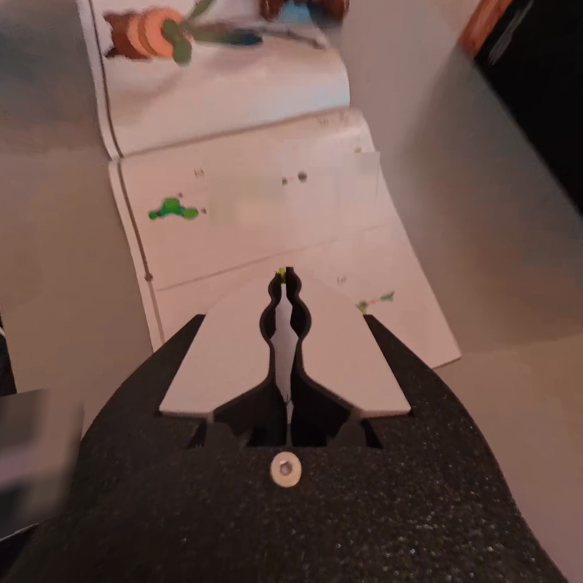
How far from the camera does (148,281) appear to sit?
15.5 centimetres

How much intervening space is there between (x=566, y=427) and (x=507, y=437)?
0.039 metres

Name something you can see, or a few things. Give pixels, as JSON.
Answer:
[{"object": "open instruction booklet", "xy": [247, 244]}]

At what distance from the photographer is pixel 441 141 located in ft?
0.650

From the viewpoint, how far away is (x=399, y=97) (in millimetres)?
205

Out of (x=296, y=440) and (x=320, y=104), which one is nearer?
(x=296, y=440)

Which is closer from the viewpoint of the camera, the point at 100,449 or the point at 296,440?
the point at 100,449

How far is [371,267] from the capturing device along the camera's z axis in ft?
0.557

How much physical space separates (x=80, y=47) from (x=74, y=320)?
0.680 ft

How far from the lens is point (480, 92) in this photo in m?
0.212

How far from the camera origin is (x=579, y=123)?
0.174 metres

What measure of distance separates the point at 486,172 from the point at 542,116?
0.053m

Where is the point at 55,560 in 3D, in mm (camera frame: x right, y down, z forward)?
(-36, 41, 38)

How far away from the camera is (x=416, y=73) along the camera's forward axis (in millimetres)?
212

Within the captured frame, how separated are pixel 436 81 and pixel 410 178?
9.7 cm

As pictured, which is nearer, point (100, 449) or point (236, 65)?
point (100, 449)

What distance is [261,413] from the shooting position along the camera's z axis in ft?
0.238

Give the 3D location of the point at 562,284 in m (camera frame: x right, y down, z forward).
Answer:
(0.185, -0.005, 0.178)
